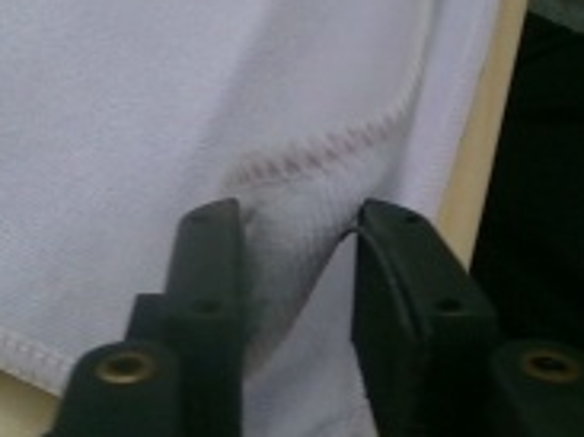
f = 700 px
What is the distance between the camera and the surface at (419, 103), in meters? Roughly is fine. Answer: 0.18 m, roughly.
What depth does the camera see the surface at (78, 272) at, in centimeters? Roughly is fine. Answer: Depth: 12 cm.
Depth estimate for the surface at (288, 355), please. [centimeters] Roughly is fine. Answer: The camera is 13 cm from the surface at (288, 355).
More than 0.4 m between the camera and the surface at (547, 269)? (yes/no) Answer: No.
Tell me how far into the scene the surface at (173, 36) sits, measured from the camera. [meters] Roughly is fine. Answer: Roughly 0.17 m from the viewpoint.
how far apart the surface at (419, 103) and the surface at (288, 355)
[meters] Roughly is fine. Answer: Around 0.08 m, point to point.
